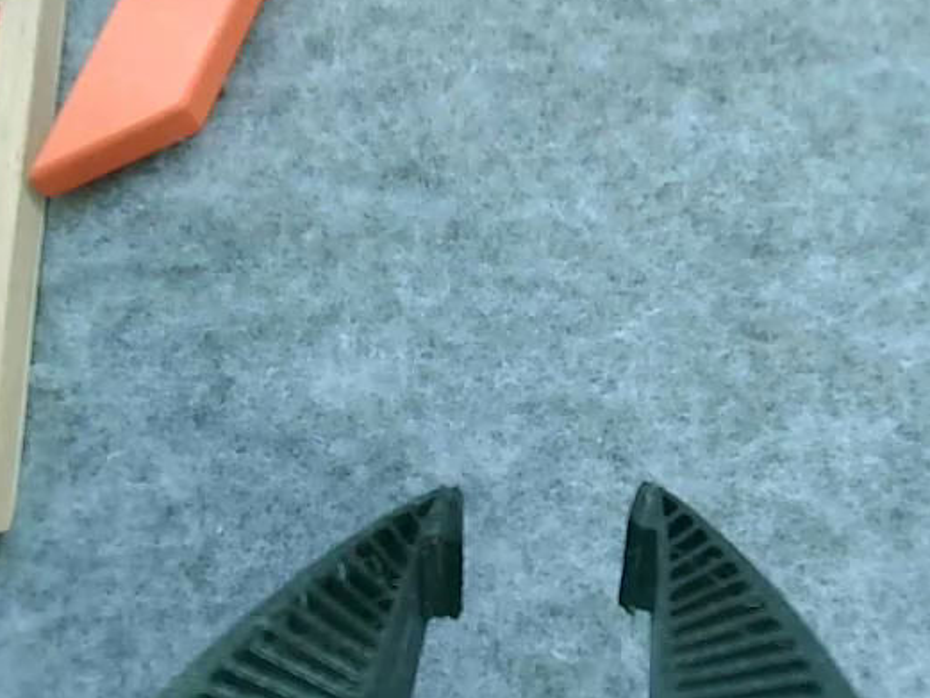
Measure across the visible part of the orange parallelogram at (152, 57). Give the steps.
Real size: about 2.8 cm
Endpoints: (102, 31), (219, 91)
Size in pixels = sqrt((219 - 102)^2 + (91 - 31)^2) = 131 px
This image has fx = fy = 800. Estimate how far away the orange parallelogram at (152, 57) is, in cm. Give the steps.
Distance = focal length * real size / size in pixels = 800 * 2.8 / 131 = 17.1 cm
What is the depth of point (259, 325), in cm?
15.8
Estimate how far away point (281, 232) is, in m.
0.163
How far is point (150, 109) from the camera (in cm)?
16.1
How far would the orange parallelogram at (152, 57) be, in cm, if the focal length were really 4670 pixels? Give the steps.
Distance = focal length * real size / size in pixels = 4670 * 2.8 / 131 = 99.8 cm
